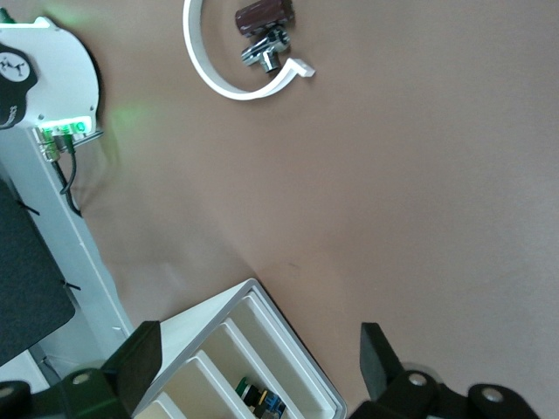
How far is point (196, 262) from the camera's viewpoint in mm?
614

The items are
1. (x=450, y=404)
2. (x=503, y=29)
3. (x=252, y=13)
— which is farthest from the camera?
(x=252, y=13)

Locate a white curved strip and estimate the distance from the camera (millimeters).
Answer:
(217,83), 431 millimeters

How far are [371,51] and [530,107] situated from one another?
15.7 cm

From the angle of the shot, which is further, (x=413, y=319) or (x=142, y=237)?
(x=142, y=237)

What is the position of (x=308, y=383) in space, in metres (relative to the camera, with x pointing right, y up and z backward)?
(0.044, -0.285, -0.563)

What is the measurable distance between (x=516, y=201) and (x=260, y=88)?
0.312 meters

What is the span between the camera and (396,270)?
43.1cm

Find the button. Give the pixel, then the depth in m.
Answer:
(262,400), 0.495 m

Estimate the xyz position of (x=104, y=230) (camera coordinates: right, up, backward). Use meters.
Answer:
(-0.380, -0.038, -0.720)

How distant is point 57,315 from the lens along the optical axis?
2.626m

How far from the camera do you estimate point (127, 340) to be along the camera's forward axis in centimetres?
13.1

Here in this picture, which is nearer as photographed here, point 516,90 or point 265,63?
point 516,90

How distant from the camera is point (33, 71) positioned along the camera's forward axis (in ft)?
1.564

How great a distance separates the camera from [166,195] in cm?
58.4

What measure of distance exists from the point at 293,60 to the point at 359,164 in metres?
0.139

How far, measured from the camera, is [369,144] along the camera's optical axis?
0.387 metres

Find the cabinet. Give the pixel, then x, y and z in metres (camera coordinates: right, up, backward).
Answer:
[217,336], at (-0.095, -0.182, -0.497)

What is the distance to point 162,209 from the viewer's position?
1.975ft

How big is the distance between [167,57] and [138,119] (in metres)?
0.121
